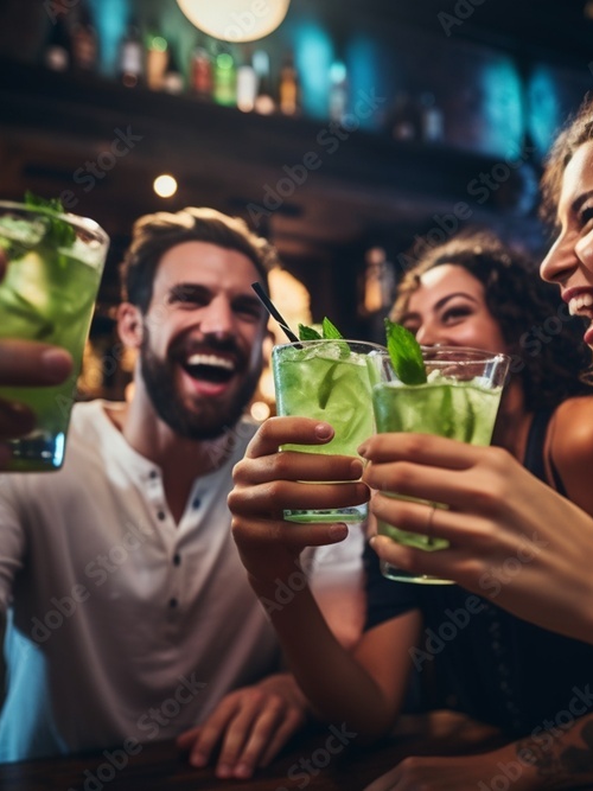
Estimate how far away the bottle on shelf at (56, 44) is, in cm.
386.9
